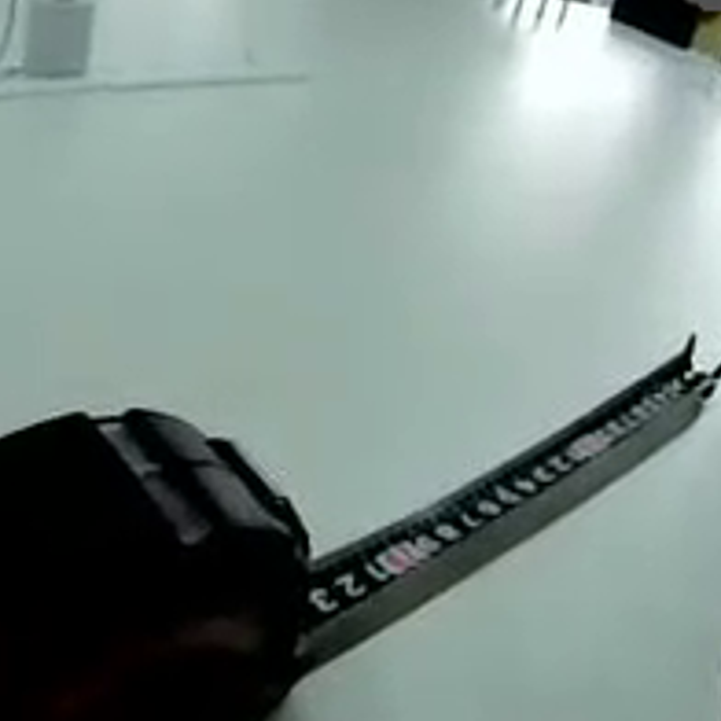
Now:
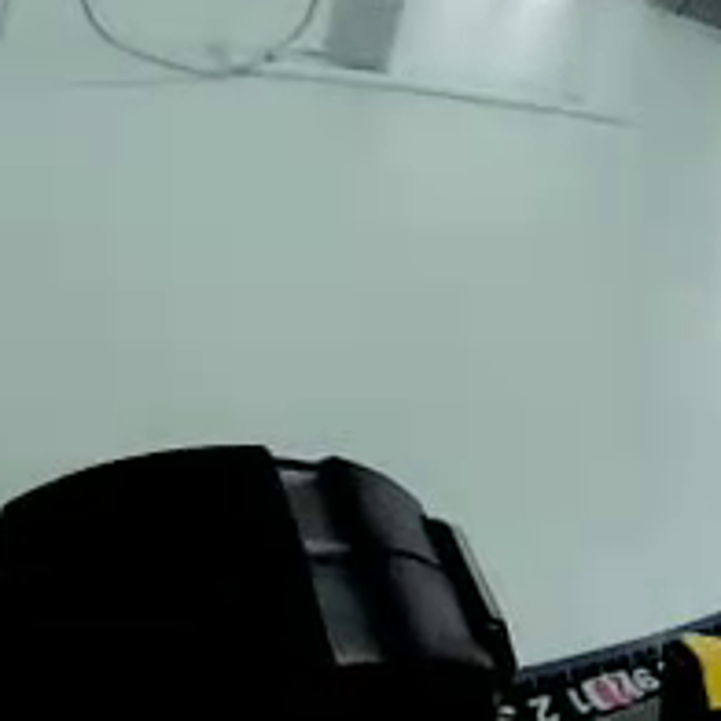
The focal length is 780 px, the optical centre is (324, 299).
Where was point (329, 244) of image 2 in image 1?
[68, 245]
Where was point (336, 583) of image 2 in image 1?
[164, 491]
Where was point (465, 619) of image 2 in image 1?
[261, 503]
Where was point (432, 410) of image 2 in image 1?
[191, 369]
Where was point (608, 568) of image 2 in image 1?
[375, 465]
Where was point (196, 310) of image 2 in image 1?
out of view
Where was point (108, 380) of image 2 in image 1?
out of view
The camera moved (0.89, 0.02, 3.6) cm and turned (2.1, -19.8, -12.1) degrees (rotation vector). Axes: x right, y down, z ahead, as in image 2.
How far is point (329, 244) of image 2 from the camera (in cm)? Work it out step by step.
Match in image 1: (68, 245)
Lens distortion: too large to triangulate
Depth ≈ 31.5 cm
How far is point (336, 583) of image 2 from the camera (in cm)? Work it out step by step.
Match in image 1: (164, 491)
Lens distortion: too large to triangulate
Depth ≈ 8.4 cm
